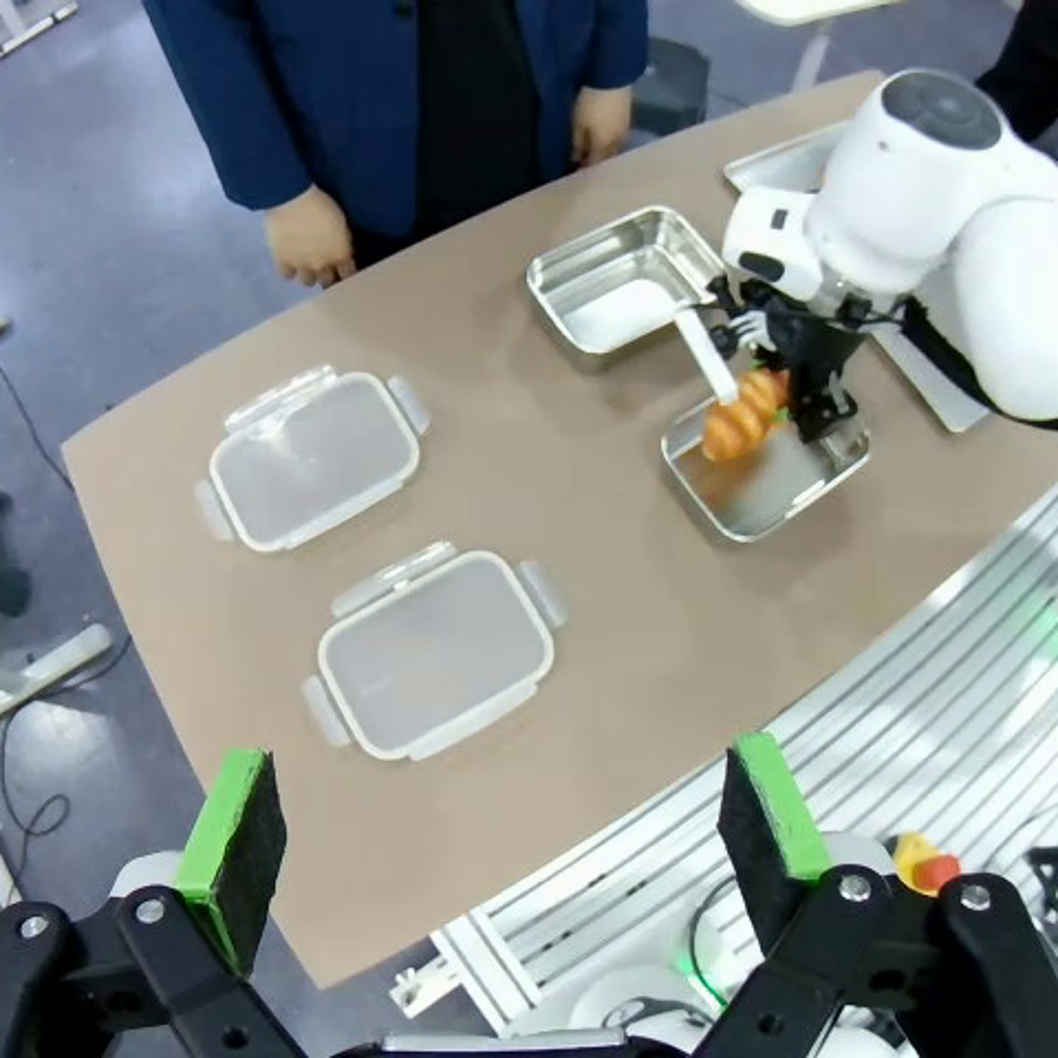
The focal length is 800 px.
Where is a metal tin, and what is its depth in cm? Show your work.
Location: (607, 287)
Edges: (598, 229), (657, 330)
Size in pixels = √((657 − 598)² + (330 − 229)²) = 117 px
Actual size ≈ 12.0 cm
Distance from the camera = focal length × actual size ÷ size in pixels = 800 × 12.0 ÷ 117 = 82.1 cm
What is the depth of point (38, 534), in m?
1.652
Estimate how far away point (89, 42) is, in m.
2.257
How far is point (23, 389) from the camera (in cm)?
177.7
